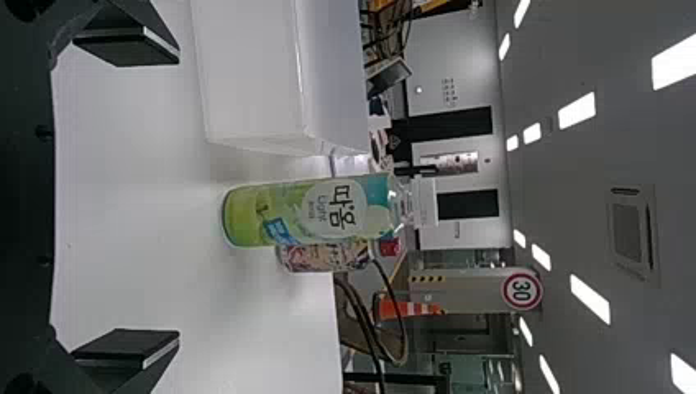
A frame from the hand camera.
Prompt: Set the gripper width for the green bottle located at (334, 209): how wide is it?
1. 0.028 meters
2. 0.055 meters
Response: 2

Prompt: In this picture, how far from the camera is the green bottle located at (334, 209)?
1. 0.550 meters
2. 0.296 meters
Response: 2

